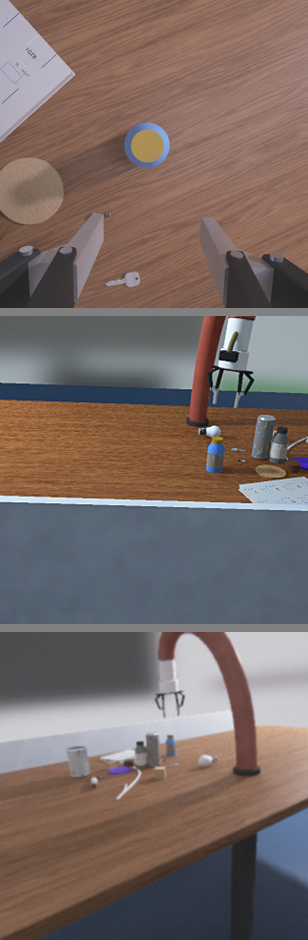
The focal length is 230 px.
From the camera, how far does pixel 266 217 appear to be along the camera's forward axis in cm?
32.1

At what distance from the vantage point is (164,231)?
1.035ft

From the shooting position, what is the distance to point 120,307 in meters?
0.319

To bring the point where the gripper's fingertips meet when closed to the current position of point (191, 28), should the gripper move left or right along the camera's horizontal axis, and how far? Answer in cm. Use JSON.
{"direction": "right", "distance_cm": 5.0}

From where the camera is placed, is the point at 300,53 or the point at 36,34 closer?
the point at 36,34

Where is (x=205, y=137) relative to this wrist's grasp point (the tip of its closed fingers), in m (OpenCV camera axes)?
(0.070, -0.065, 0.181)

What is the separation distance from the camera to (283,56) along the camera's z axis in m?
0.310

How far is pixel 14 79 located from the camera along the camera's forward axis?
0.925 ft

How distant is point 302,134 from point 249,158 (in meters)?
0.080

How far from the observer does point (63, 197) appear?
30.6 centimetres

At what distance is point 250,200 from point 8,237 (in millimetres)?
329

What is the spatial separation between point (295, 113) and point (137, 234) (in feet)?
0.892

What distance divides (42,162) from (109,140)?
0.090 meters

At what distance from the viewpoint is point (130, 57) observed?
11.82 inches

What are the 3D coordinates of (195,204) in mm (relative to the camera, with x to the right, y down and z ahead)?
(56, 70, 315)

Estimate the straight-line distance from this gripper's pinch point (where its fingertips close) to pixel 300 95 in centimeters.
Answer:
29.8

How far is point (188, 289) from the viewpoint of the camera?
0.322m

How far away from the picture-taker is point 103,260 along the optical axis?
31.4 centimetres

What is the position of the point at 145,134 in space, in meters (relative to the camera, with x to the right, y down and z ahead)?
(-0.007, -0.017, 0.209)

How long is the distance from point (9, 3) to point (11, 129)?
0.151 metres

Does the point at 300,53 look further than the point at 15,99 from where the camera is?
Yes

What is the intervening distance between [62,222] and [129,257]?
10.2 cm

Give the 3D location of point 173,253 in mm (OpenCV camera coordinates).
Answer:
(26, 138, 318)
